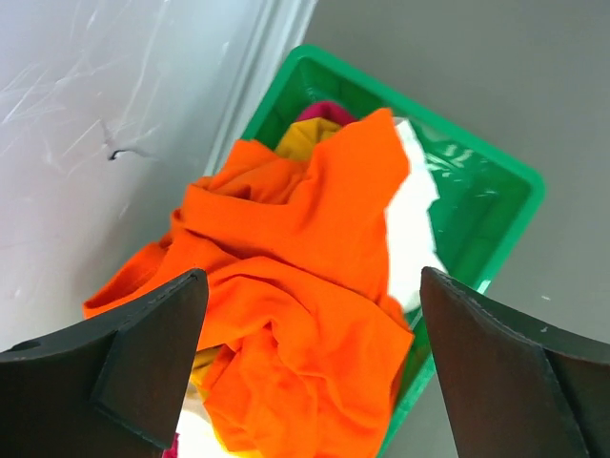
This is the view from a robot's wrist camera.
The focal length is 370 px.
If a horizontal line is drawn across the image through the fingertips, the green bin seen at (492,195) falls above it.
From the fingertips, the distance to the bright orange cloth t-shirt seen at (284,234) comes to 10 centimetres.
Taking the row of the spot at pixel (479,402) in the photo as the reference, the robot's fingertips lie above it.
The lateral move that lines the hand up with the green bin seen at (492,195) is 17 centimetres to the right.
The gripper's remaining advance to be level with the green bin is 17 centimetres.
